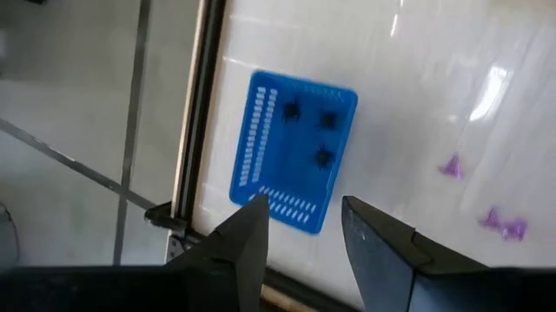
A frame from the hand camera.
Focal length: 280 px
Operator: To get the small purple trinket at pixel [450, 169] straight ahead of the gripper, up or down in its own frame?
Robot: down
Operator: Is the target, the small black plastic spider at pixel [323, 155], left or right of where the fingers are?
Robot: right
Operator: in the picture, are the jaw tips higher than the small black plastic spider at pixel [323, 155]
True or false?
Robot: false
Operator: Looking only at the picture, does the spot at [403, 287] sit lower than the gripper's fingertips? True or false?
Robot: true
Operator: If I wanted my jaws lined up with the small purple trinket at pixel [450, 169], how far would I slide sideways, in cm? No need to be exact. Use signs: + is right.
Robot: +16
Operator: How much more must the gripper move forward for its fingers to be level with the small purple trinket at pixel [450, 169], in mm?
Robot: 169
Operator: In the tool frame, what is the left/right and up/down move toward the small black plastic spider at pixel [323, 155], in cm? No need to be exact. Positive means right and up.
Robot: [+4, -5]
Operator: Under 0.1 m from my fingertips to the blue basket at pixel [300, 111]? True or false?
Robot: false
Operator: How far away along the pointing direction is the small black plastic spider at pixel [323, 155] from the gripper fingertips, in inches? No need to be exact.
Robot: 9
